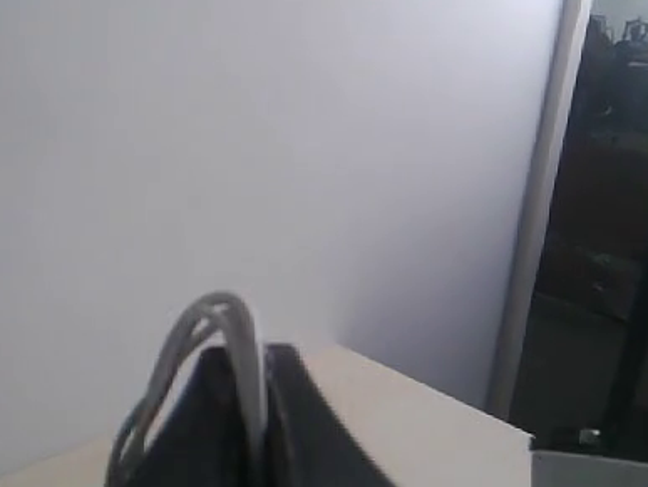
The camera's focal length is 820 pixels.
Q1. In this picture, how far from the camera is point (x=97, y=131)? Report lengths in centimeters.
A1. 72.4 cm

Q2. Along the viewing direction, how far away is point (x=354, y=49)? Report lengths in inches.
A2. 38.1 in

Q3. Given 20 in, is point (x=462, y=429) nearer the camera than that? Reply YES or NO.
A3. NO

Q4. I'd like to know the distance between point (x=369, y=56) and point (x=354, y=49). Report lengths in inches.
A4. 1.3 in

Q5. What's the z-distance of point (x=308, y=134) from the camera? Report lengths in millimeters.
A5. 953 mm

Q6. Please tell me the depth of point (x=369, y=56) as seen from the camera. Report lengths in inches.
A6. 39.2 in

